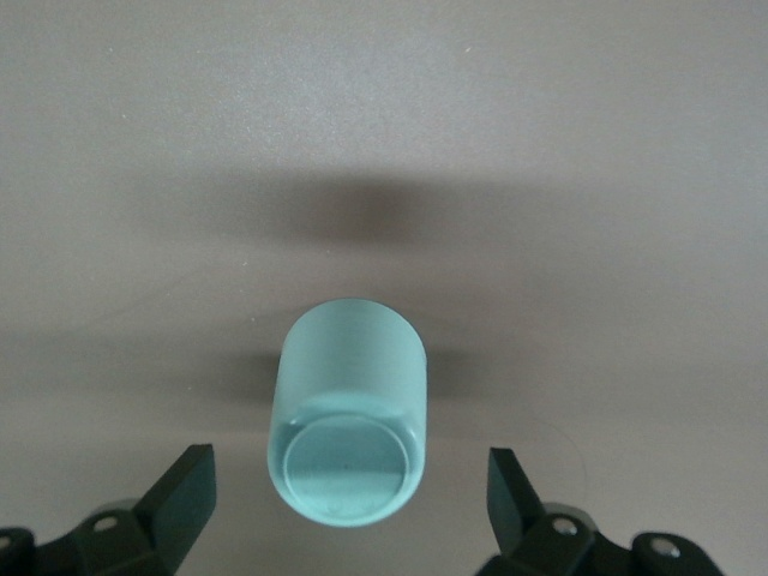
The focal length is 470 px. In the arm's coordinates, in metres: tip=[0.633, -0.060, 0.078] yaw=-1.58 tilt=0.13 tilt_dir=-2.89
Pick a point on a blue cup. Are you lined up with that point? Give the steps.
Blue cup: pixel (348, 431)
Going straight down, the gripper lands at: (356, 458)
Error right in the image ~ -0.003 m
Error up in the image ~ 0.012 m
Image right, in the arm's axes = (cos(yaw), sin(yaw)) = (cos(-1.58), sin(-1.58)) = (-0.009, -1.000)
Image up, in the arm's axes = (-sin(yaw), cos(yaw)) = (1.000, -0.009)
Move = error right * image right + error up * image up = -0.003 * (-0.009, -1.000) + 0.012 * (1.000, -0.009) = (0.012, 0.003) m
Target = tip + move = (0.633, -0.060) + (0.012, 0.003) = (0.645, -0.057) m
Distance to move = sqrt(0.012**2 + 0.003**2) = 0.012 m
Lined up (within 0.02 m)? 0.012 < 0.02, so yes
